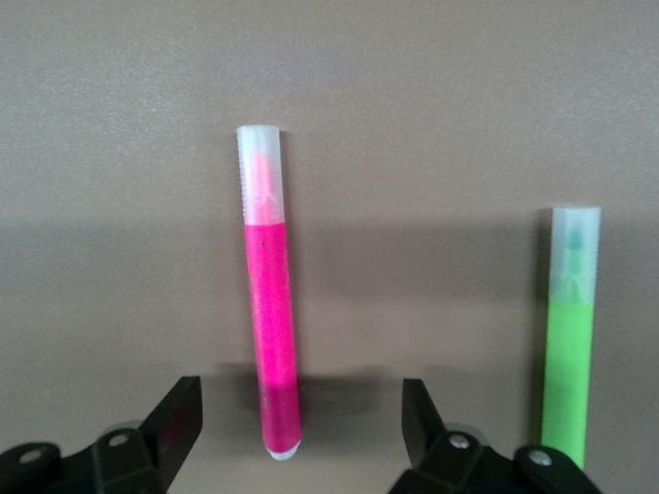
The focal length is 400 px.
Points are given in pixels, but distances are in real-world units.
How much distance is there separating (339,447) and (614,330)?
4.80 inches

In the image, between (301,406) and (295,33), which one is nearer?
(295,33)

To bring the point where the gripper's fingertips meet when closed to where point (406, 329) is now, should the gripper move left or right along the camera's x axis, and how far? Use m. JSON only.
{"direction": "right", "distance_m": 0.041}

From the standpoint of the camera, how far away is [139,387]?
0.169 metres

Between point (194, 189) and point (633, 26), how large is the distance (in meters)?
0.170

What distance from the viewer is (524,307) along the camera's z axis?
0.516 feet

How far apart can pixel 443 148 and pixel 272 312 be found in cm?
8.9

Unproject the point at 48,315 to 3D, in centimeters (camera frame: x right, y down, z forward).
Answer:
(-11.8, 2.8, 16.5)

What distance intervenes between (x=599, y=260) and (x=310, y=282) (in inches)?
4.45

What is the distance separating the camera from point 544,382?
0.162 metres

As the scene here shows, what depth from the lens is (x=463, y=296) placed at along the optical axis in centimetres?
15.7

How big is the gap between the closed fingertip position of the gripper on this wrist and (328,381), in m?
0.011

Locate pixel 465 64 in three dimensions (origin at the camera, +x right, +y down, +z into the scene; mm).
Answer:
(49, -67, 143)

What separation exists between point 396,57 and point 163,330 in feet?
0.463

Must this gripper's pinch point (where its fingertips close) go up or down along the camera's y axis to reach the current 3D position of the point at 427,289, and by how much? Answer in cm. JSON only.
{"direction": "up", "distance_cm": 4.4}

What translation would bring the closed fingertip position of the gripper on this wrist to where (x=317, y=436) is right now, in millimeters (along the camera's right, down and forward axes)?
(5, 21, 6)

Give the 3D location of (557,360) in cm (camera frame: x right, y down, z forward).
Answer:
(8.7, 4.3, 15.3)

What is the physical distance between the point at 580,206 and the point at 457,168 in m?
0.049

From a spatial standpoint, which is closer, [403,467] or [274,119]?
[274,119]

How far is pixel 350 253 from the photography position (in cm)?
15.6

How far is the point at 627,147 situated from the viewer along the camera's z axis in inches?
5.75

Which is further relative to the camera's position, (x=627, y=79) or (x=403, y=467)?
(x=403, y=467)

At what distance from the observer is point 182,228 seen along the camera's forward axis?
15.7 cm

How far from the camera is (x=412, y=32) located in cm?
14.2

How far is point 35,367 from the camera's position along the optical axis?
16.9 centimetres
